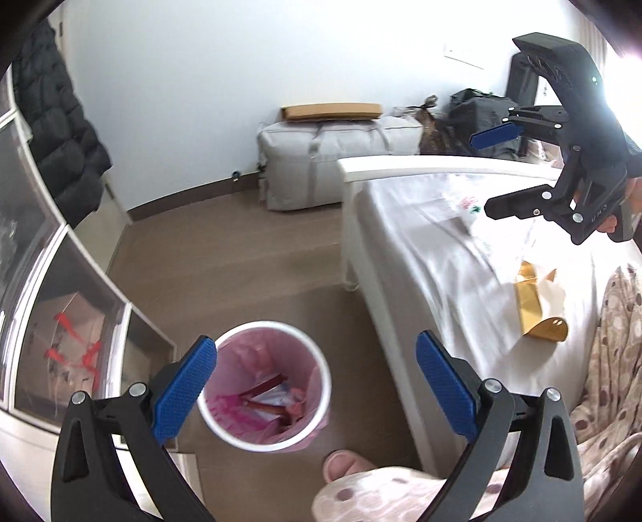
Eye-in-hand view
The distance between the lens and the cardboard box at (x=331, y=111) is 0.792 m.
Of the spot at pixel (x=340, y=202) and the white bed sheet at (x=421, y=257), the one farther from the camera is the spot at pixel (x=340, y=202).
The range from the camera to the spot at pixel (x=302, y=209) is 1.151 m.
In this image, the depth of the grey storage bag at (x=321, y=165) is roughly 0.889 m.
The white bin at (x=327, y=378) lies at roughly 0.416 m from the camera.
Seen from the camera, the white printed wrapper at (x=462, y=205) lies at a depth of 0.394 m.
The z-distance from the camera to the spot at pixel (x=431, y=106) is 0.966 m.
